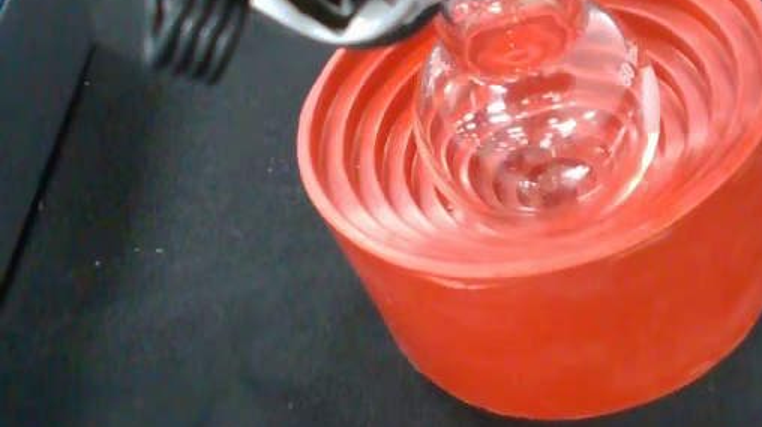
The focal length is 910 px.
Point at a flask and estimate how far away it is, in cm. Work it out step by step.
Position in the image: (537, 104)
Opposite edges: (426, 63), (650, 63)
Apparent size = 650 - 426 = 224 px
Physical size ~ 4.4 cm
Distance = focal length * physical size / apparent size = 910 * 4.4 / 224 = 17.9 cm
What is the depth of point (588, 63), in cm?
17.1
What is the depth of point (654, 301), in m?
0.163
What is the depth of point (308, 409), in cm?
20.4
